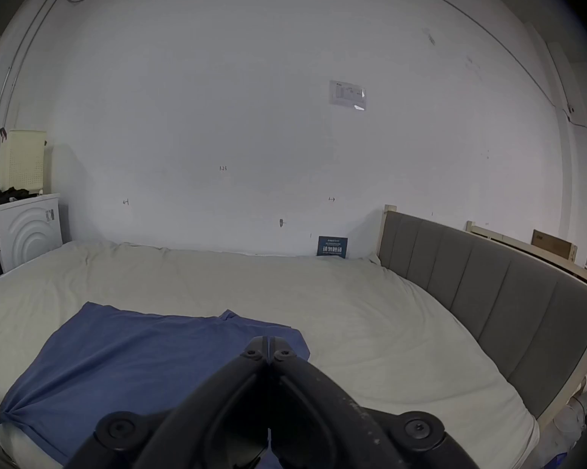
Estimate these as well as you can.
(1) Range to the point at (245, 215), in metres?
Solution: 1.160 metres.
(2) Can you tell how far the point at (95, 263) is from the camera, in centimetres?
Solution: 69.5 centimetres.
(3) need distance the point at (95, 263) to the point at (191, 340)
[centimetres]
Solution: 73.3 centimetres.
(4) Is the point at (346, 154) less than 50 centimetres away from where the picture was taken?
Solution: Nope.
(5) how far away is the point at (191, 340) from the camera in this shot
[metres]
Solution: 0.431 metres.
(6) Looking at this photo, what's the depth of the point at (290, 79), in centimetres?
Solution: 102.1 centimetres.
